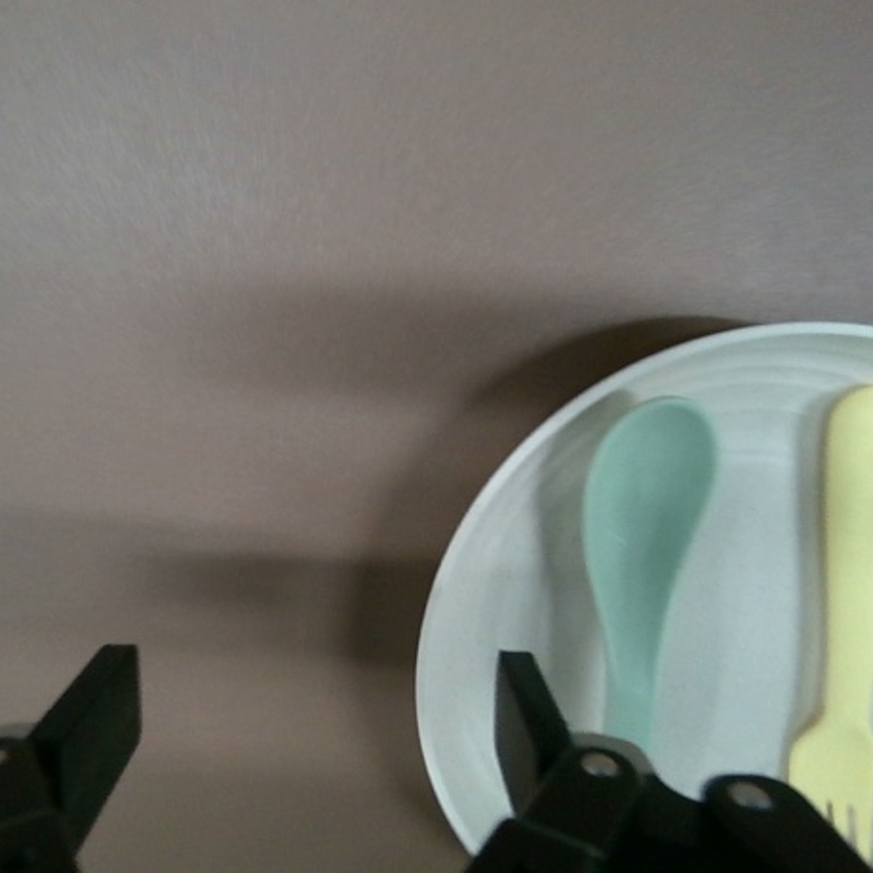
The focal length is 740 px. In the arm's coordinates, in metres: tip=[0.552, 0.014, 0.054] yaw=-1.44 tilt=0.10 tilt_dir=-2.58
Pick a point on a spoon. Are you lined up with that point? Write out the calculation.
Spoon: pixel (643, 531)
Where the gripper would land: (320, 596)
Error right in the picture ≈ 0.093 m
Error up in the picture ≈ 0.020 m
Picture right, in the arm's axes = (cos(yaw), sin(yaw)) = (cos(-1.44), sin(-1.44)) = (0.130, -0.991)
Picture up, in the arm's axes = (-sin(yaw), cos(yaw)) = (0.991, 0.130)
Move = error right · picture right + error up · picture up = 0.093 · (0.130, -0.991) + 0.020 · (0.991, 0.130) = (0.032, -0.090) m
Goal = tip + move = (0.552, 0.014) + (0.032, -0.090) = (0.584, -0.076) m
Distance to move = √(0.032² + (-0.090)²) = 0.096 m
Lined up (within 0.02 m)? 0.096 ≥ 0.02, so no
